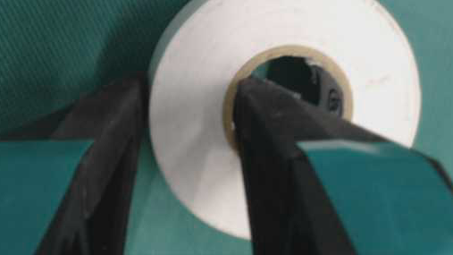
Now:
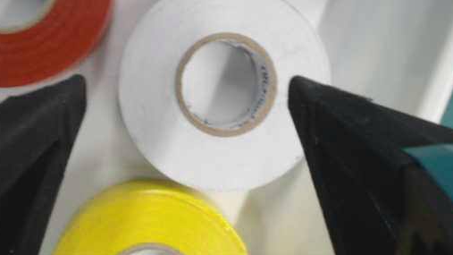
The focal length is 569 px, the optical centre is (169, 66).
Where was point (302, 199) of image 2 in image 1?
out of view
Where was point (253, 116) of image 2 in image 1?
out of view
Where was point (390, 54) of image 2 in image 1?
out of view
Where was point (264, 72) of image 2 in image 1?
moved
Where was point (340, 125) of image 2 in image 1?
on the gripper
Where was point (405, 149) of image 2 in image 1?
on the gripper
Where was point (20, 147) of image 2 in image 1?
on the gripper
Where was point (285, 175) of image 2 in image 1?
out of view
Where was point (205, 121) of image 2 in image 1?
out of view
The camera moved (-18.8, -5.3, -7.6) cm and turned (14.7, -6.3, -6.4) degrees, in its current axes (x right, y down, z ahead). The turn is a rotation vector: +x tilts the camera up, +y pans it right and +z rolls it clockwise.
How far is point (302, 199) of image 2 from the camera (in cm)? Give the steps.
Match in image 1: out of view, so can't triangulate
Depth ~ 21.6 cm
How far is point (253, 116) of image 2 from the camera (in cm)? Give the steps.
Match in image 1: out of view, so can't triangulate
Depth ~ 19.7 cm
